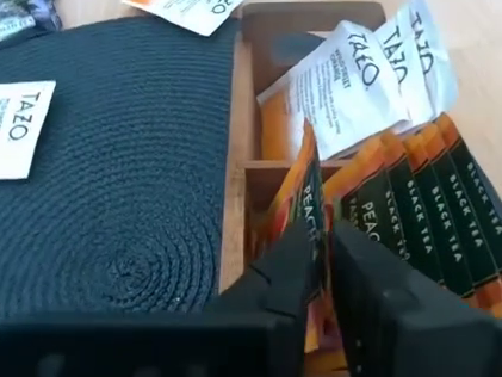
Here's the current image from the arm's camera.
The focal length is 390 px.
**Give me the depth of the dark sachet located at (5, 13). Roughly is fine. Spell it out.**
twenty-eight centimetres

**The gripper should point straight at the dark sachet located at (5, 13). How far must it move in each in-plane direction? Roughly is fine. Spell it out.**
left: twenty-two centimetres, up: seven centimetres

